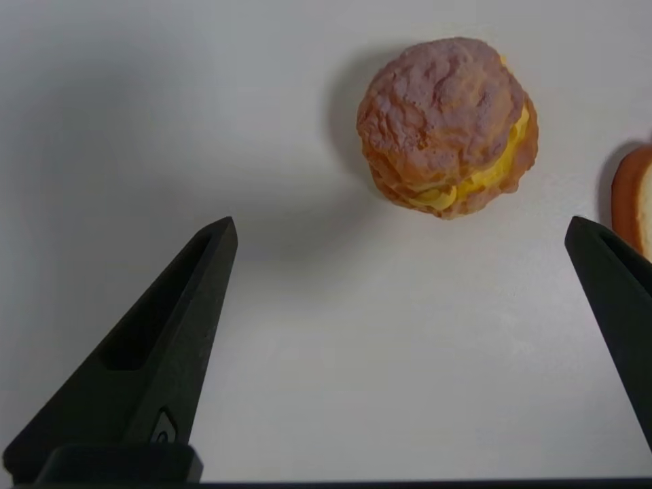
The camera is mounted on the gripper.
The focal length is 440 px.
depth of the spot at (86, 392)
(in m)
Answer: 0.073 metres.
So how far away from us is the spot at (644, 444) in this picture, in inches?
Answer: 8.5 inches.
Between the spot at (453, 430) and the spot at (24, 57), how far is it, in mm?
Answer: 303 millimetres.
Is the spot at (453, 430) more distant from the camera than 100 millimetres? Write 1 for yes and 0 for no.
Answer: 1
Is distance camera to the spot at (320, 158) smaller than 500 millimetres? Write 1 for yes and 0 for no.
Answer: 1
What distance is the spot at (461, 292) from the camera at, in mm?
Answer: 222 millimetres.
